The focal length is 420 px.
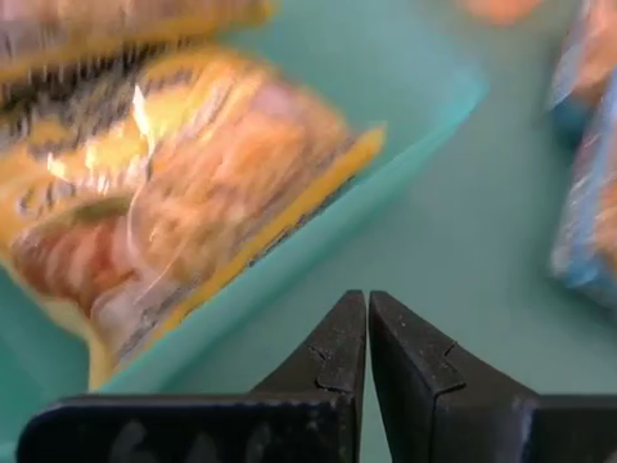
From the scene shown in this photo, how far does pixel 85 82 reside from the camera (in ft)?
0.544

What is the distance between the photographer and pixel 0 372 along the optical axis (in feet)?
0.447

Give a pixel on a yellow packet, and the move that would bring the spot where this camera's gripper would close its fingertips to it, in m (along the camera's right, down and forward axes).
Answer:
(190,193), offset (-0.056, -0.033, 0.036)

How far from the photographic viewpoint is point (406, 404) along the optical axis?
0.070 meters

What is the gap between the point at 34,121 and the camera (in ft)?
0.505

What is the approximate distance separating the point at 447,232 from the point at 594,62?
0.501 feet

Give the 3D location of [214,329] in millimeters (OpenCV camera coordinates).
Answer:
(-33, 35, 149)

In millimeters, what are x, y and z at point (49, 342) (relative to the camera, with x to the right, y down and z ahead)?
(-87, 37, 143)

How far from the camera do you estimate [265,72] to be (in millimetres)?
186

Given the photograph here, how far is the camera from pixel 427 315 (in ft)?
0.577

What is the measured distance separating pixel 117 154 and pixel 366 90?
0.147 meters

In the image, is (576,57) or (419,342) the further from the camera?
(576,57)

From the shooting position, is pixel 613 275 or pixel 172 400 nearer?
pixel 172 400

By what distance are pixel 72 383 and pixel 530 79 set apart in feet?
1.023

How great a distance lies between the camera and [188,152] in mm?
152

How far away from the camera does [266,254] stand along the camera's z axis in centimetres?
15.1

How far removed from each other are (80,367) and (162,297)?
4.1 centimetres

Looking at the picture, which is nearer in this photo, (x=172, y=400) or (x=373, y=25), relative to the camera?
(x=172, y=400)
